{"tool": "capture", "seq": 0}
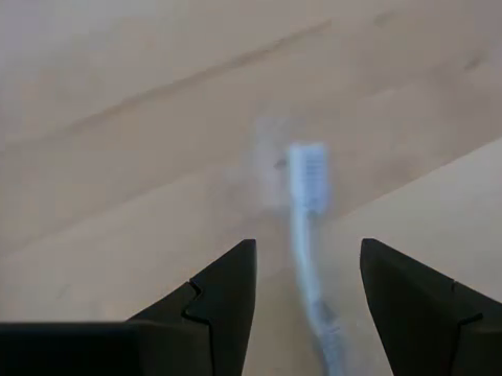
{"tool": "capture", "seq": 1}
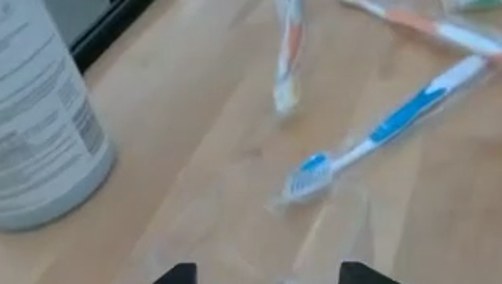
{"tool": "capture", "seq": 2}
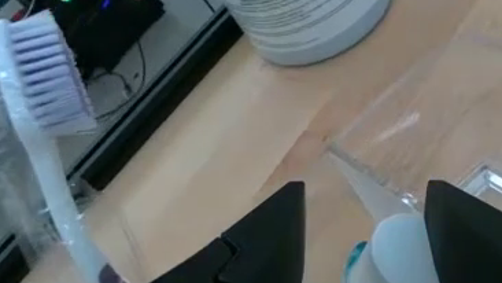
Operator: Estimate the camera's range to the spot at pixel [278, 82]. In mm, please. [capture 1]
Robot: Close to 382 millimeters.
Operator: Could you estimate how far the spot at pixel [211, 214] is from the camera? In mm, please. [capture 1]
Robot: It's roughly 304 millimeters from the lens.
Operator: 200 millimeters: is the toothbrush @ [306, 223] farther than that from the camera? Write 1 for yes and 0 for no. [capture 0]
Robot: 0
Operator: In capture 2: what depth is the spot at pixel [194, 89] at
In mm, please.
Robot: Estimated at 342 millimeters.
